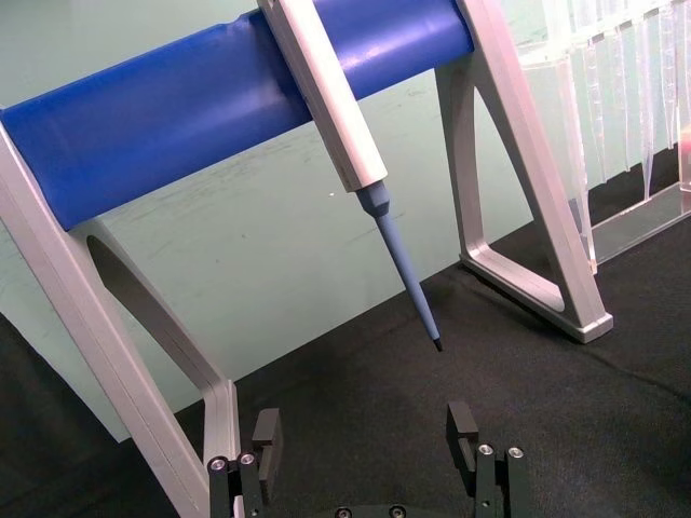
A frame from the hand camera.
whether the spot at (97, 112) is farther from the viewer than the spot at (159, 31)
No

Can you tell how far the spot at (73, 96) is from the camera? Reply in plain English.
Around 0.229 m.

How far is the spot at (241, 363) from where the picture was taken? Reply in plain English.
0.728 m, roughly.

